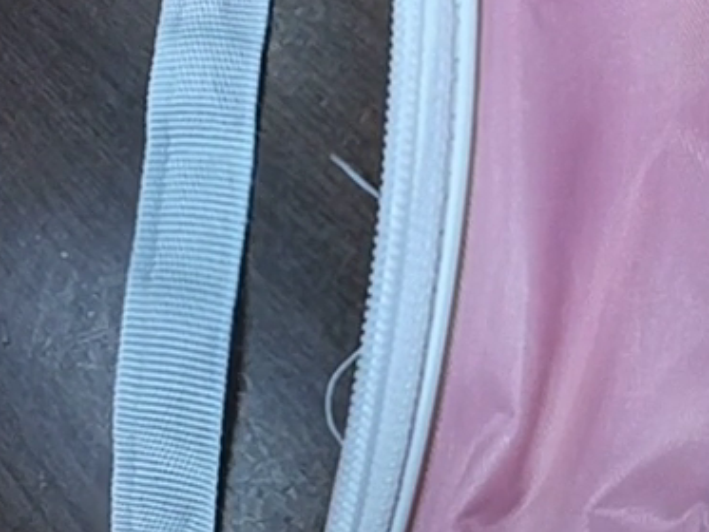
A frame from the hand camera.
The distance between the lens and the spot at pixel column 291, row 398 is 9.6 cm.
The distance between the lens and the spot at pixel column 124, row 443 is 10.0 cm.
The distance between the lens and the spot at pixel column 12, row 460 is 10.4 cm.
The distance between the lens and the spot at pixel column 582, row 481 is 8.5 cm.
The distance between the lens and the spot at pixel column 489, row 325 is 8.8 cm.
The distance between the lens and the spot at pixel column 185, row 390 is 9.9 cm.
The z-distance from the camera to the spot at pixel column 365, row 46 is 9.6 cm.
